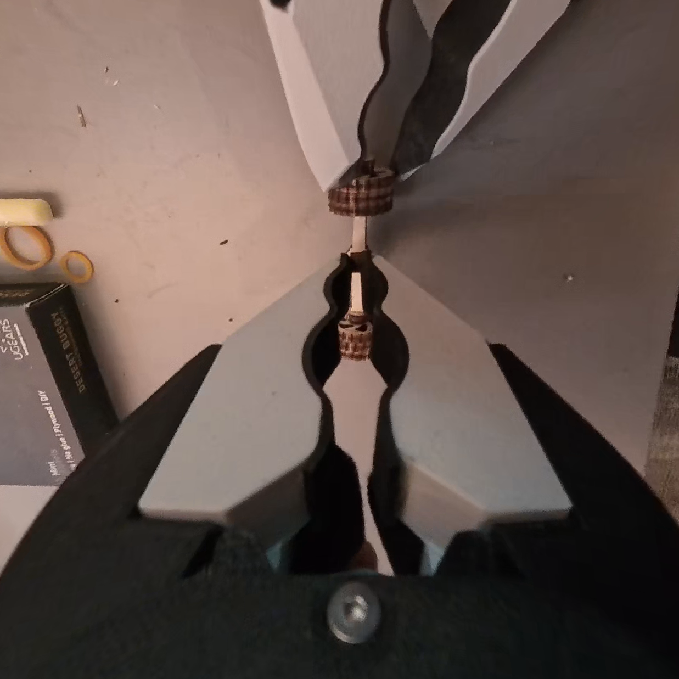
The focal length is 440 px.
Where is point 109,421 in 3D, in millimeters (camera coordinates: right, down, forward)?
(-107, 36, 218)

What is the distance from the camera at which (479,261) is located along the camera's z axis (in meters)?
0.16

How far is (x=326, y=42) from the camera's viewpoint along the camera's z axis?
81mm

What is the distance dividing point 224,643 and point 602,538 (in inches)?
1.94

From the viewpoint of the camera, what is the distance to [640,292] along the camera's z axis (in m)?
0.16

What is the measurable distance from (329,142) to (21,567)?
0.328 ft

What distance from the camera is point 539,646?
4.9 centimetres

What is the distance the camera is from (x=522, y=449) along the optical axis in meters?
0.07

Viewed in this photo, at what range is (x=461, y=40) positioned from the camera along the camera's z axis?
97 millimetres

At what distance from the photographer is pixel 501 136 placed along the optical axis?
140 millimetres

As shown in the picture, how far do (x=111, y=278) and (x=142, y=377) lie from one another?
0.05 m

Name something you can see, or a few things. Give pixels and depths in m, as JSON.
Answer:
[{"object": "grey table", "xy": [117, 63], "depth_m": 0.143}, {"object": "thin pale wooden axle", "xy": [357, 234], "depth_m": 0.149}, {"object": "cream stick", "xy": [9, 212], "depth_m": 0.165}, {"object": "small brown wooden wheel", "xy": [353, 340], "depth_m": 0.152}, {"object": "larger brown wheel", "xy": [360, 197], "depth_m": 0.135}]

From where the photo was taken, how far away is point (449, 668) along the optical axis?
0.05 meters

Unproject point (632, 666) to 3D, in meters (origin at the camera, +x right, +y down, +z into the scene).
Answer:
(0.030, 0.033, 0.047)
